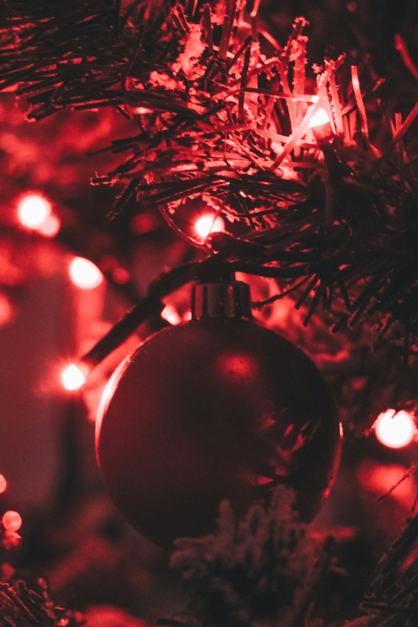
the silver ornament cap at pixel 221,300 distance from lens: 19.8 cm.
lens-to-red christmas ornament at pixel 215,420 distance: 17.9 cm.
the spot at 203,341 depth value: 18.7 cm.
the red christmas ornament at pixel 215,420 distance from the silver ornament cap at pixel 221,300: 3.3 cm.
